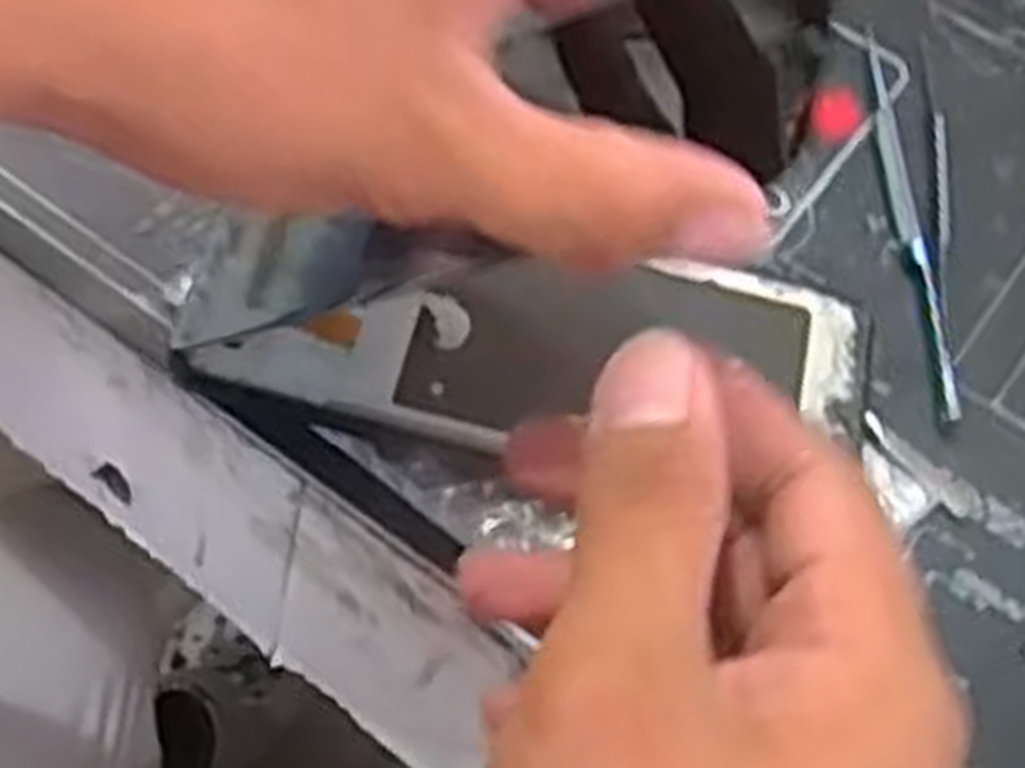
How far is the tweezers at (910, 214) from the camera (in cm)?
40.8
